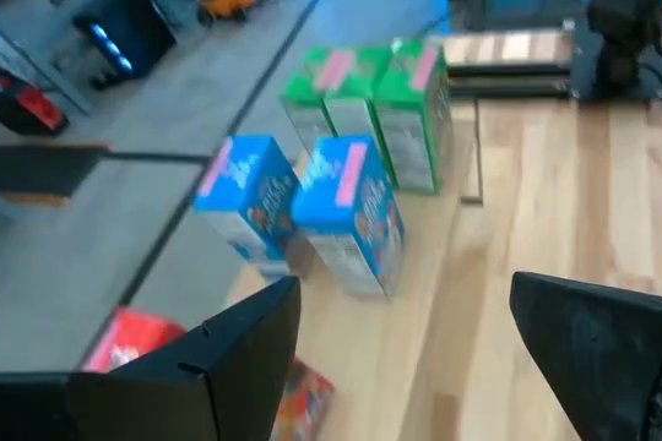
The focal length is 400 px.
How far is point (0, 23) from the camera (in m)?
2.450
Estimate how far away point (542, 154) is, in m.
0.581
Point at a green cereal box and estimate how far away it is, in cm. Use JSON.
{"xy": [303, 92], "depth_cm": 34.7}
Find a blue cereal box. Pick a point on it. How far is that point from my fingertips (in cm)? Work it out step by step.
Where the fingertips would meet: at (404, 293), depth: about 11.0 cm
Blue cereal box: at (346, 212), depth: about 25.4 cm
Forward = object depth - fingertip depth = 25.4 - 11.0 = 14.4 cm
Right of the fingertips: about -2.4 cm
Down from the fingertips: about -2.7 cm
Distance = sqrt(forward^2 + right^2 + down^2) = sqrt(14.4^2 + (-2.4)^2 + (-2.7)^2) = 14.8 cm
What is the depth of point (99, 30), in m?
2.742
